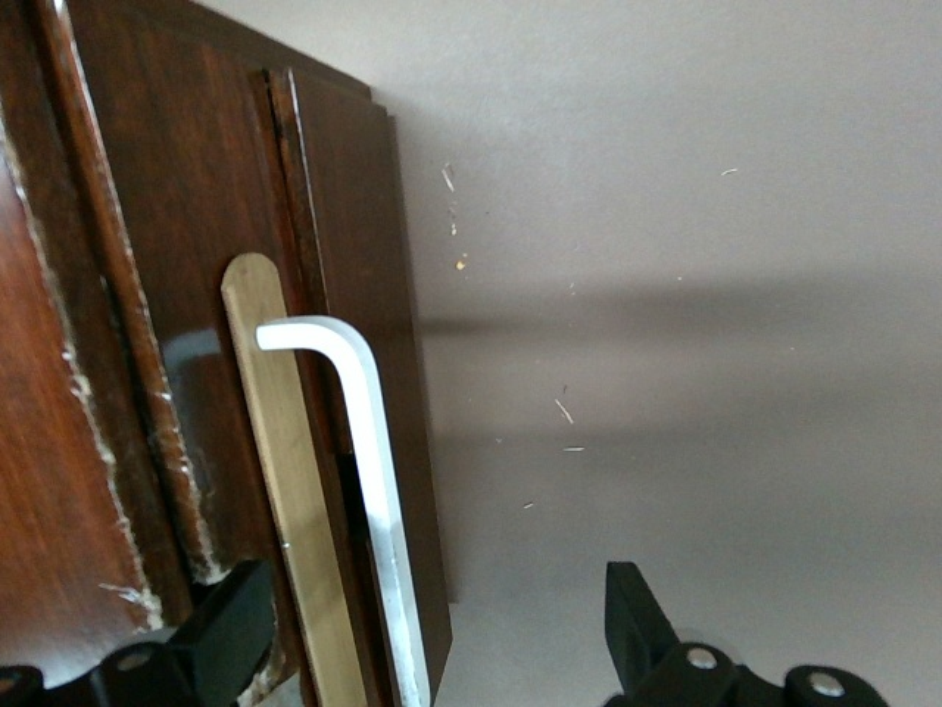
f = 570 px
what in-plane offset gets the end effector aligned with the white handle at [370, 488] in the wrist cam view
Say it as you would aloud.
Left by two centimetres, up by two centimetres
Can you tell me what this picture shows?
A gripper's black fingers are near a worn dark wooden door or panel with a white lever handle on a brass-coloured plate, beside a plain greyish surface with small scraps on it.
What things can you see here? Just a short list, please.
Dark wooden panel, white handle, brass-coloured plate, black gripper fingers, greyish surface, small scraps
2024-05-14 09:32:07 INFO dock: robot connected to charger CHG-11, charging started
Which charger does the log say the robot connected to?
CHG-11
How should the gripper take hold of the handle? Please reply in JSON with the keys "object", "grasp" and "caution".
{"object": "white lever handle", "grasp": "close the fingers around the long straight part of the lever", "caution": "move gently and avoid scraping the worn wood"}
